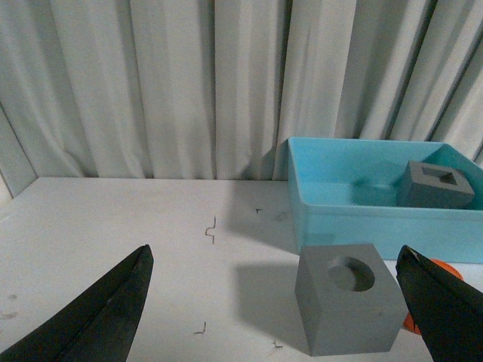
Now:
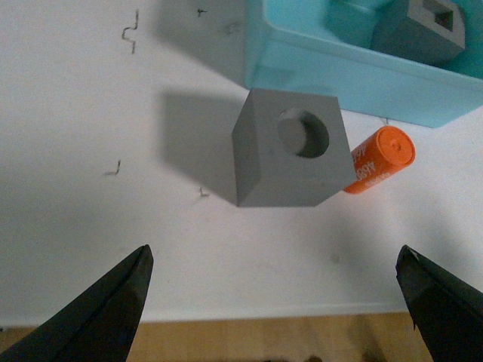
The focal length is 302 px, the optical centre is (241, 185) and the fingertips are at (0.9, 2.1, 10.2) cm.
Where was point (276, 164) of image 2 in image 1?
[333, 299]
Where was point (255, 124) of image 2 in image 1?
[308, 271]
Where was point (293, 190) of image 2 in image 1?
[355, 325]
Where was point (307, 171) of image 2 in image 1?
[362, 302]
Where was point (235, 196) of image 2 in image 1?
[306, 345]
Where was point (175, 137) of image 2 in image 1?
[248, 299]
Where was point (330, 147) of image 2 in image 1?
[376, 280]
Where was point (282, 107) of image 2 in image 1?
[328, 256]
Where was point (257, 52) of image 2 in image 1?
[303, 225]
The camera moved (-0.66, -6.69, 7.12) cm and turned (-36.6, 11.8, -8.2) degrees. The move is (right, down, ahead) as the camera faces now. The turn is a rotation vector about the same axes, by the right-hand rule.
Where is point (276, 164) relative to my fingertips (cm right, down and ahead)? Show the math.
Match in image 1: (333, 299)
Lens distortion: small
Corrected for the turn = (333, 299) rotated by (36.6, -11.8, 8.2) degrees = (262, 105)
Parallax in y = 105 - 164 = -59 px
Pixels from centre = 105 - 185 = -80 px
Depth = (focal length × move down - pixels from centre × move ahead) / parallax = (302 × (-6.69) - (-80) × 7.12) / (-59) = (-2020.38 - (-569.6)) / (-59) = -1450.78 / (-59) = 24.6 cm
Right of the camera = (x - centre x) × depth / focal length = (276 - 241) × 24.6 / 302 = 2.9 cm
Down from the camera = (y - centre y) × depth / focal length = (164 - 185) × 24.6 / 302 = -1.7 cm
Offset = (right, down, depth) - fingertips = (2.9, -1.7, 24.6) - (0.9, 2.1, 10.2) = (2.0, -3.8, 14.4) cm
Would closing now pinch that exact spot? no
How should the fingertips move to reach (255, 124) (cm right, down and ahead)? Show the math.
Match in image 1: (308, 271)
Lens distortion: small
Corrected for the turn = (308, 271) rotated by (36.6, -11.8, 8.2) degrees = (245, 75)
Parallax in y = 75 - 124 = -49 px
Pixels from centre = 75 - 185 = -110 px
Depth = (focal length × move down - pixels from centre × move ahead) / parallax = (302 × (-6.69) - (-110) × 7.12) / (-49) = (-2020.38 - (-783.2)) / (-49) = -1237.18 / (-49) = 25.2 cm
Right of the camera = (x - centre x) × depth / focal length = (255 - 241) × 25.2 / 302 = 1.2 cm
Down from the camera = (y - centre y) × depth / focal length = (124 - 185) × 25.2 / 302 = -5.1 cm
Offset = (right, down, depth) - fingertips = (1.2, -5.1, 25.2) - (0.9, 2.1, 10.2) = (0.3, -7.2, 15.0) cm
Would closing now pinch that exact spot? no
